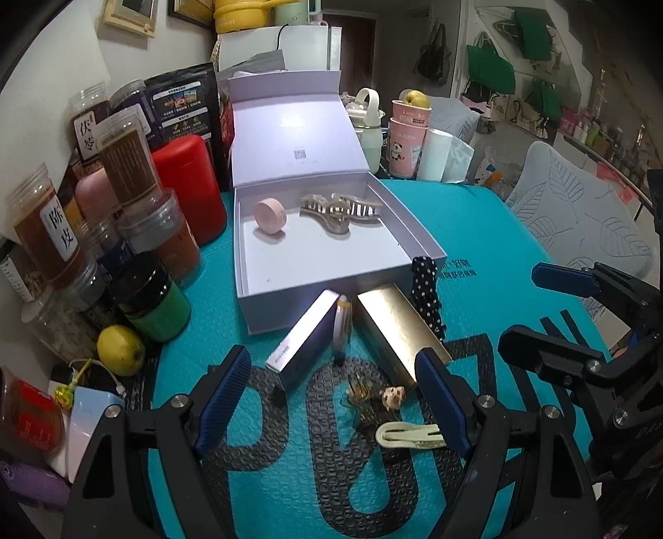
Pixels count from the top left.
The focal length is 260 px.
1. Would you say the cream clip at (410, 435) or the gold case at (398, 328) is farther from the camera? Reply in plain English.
In terms of distance to the camera, between the cream clip at (410, 435) and the gold case at (398, 328) the larger belongs to the gold case.
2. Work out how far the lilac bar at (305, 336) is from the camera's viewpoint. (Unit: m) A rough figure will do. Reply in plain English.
Along the camera's viewing axis, the lilac bar at (305, 336) is 0.20m out.
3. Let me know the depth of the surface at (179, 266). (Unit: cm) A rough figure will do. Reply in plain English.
In camera coordinates, the surface at (179, 266) has a depth of 27cm.
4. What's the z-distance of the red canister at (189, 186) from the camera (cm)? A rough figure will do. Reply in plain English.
The camera sees the red canister at (189, 186) at a depth of 28cm.
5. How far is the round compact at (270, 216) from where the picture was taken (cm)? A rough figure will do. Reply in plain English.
From the viewpoint of this photo, the round compact at (270, 216) is 34cm away.
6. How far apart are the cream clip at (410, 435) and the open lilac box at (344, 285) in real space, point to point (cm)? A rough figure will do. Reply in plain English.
From the cream clip at (410, 435) to the open lilac box at (344, 285) it is 15cm.
